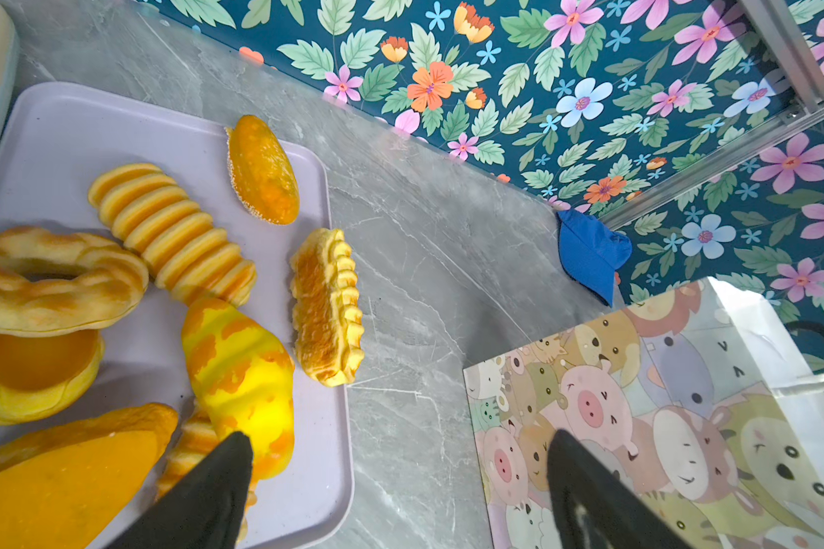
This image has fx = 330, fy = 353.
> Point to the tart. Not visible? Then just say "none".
(21,376)
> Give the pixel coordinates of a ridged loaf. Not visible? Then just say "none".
(175,231)
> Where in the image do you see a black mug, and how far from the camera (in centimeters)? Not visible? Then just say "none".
none
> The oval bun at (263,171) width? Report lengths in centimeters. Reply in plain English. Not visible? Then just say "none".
About 6.0 cm across.
